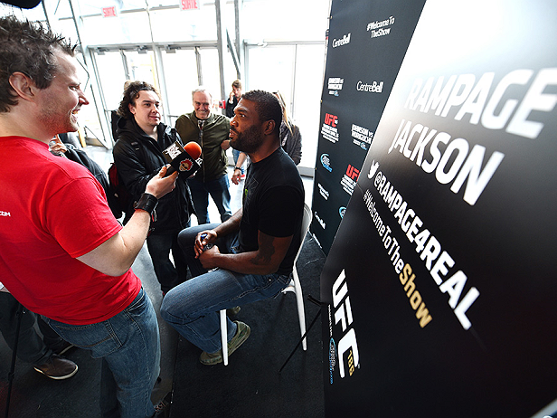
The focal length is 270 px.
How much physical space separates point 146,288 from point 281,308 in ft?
3.93

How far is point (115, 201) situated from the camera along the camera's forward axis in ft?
5.94

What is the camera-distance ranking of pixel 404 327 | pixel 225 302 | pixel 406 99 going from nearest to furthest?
pixel 404 327, pixel 406 99, pixel 225 302

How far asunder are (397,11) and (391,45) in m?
0.18

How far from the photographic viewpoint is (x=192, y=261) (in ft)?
6.19

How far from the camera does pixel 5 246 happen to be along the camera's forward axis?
1.57 feet

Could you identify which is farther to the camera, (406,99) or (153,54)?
(153,54)

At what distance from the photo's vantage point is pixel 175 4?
5.09 metres

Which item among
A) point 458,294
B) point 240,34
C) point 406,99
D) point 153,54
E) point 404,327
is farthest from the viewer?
point 153,54

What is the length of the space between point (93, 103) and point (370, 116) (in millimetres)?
5202

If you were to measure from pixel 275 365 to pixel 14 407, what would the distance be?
1.45 m

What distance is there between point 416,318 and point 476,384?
0.43 ft

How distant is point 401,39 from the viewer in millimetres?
1560

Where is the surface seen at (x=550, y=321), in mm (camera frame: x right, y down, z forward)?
(279, 116, 269)

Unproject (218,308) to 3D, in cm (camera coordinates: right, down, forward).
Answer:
(-32, 53, 141)

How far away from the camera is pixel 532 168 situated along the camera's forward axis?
31 centimetres

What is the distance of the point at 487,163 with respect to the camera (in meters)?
0.38

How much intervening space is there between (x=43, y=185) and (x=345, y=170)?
2.17 meters

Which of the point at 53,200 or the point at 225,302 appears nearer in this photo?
the point at 53,200

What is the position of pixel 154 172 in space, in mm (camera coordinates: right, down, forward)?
(-803, -236, 1736)

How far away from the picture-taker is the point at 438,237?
0.45m

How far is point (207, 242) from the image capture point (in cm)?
161

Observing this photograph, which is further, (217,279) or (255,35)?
(255,35)
